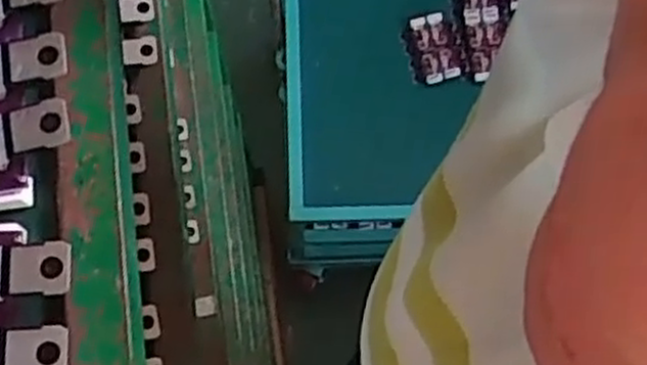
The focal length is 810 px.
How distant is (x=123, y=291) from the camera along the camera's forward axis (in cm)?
24.4

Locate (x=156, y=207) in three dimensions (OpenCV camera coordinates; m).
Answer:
(-0.082, 0.012, 0.394)

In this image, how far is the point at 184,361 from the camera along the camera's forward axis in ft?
1.245

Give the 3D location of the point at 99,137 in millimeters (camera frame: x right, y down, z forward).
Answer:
(-72, -15, 260)

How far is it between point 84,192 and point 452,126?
0.989 meters

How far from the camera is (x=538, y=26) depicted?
0.253m

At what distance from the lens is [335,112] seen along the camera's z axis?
120.4cm

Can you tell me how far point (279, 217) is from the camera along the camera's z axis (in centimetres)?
138.0

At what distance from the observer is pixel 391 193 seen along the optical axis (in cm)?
116.3

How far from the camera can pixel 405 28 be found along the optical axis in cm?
125.0

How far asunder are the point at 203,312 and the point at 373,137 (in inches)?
27.66

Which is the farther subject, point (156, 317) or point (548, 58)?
point (156, 317)

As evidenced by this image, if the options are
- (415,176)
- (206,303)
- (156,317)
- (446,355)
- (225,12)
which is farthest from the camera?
(225,12)

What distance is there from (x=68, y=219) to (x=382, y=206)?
3.028ft

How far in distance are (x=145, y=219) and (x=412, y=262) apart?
13.6 centimetres

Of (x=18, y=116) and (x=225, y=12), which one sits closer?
(x=18, y=116)

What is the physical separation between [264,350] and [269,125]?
434 millimetres

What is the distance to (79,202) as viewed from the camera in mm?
253

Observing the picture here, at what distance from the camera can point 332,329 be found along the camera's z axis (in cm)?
136.0

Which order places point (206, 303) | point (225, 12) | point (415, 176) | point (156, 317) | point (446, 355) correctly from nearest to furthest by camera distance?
point (446, 355)
point (156, 317)
point (206, 303)
point (415, 176)
point (225, 12)

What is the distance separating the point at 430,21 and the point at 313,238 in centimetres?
38.2

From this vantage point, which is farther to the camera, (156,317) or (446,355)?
(156,317)

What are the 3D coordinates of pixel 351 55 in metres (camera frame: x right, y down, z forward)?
(0.042, -0.195, 1.248)
